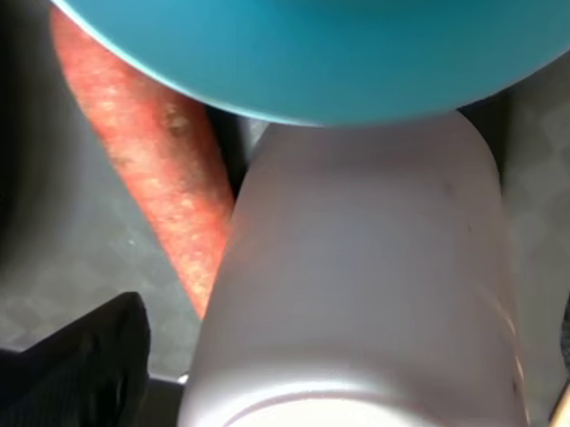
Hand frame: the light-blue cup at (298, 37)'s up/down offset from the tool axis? Up: 5.0 centimetres
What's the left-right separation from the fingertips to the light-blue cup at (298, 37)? Left: 0.9 centimetres
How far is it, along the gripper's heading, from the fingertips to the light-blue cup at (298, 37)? About 3.2 centimetres
